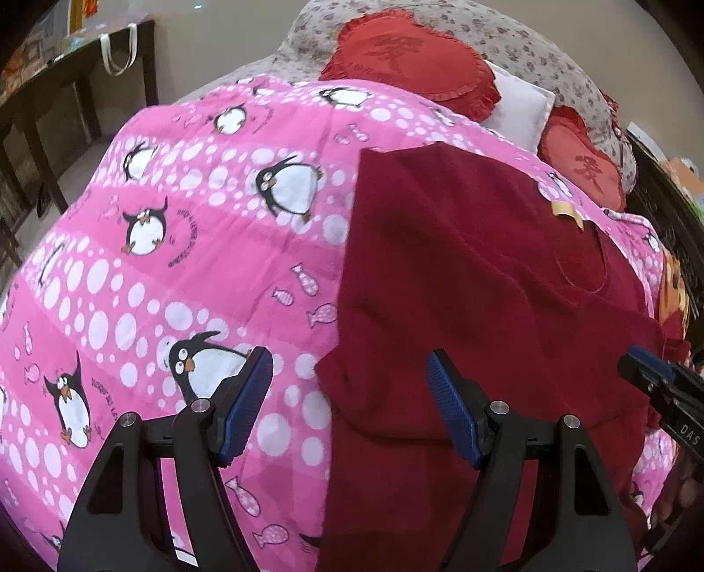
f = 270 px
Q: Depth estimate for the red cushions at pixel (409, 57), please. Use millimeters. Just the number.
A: 421
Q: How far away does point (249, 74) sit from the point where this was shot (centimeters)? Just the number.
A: 50
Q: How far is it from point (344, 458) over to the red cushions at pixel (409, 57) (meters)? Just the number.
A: 0.67
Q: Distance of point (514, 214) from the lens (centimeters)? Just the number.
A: 17
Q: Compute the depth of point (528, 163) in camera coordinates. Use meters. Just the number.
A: 0.26
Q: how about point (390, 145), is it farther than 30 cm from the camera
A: no
